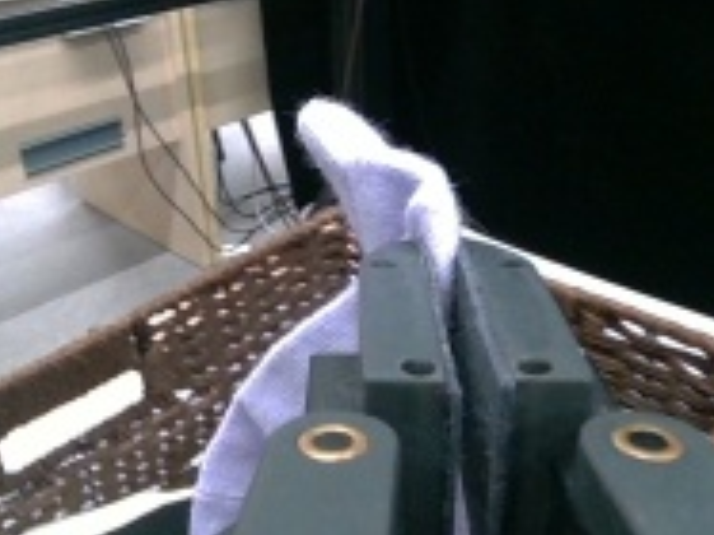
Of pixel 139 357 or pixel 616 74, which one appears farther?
pixel 616 74

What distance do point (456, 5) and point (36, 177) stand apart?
860mm

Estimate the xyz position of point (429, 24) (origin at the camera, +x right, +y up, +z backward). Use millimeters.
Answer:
(140, 472, -1607)

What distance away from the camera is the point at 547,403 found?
7.9cm

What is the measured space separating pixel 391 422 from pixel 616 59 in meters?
1.358

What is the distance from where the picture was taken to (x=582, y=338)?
1.320ft

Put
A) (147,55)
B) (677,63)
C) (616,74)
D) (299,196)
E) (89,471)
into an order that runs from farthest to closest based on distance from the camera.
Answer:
(299,196) → (147,55) → (616,74) → (677,63) → (89,471)

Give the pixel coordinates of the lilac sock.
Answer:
[376, 192]

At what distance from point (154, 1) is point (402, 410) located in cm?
138.8

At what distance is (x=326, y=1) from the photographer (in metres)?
1.607

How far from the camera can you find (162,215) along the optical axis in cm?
196.7

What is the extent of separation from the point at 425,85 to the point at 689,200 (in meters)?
0.588

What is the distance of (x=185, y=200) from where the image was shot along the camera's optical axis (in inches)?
73.23

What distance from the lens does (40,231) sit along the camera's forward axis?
211.4 centimetres

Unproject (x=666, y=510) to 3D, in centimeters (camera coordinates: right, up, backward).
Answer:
(2.3, -1.8, -6.2)

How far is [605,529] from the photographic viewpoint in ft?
0.216

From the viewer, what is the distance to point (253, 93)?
185.0 cm
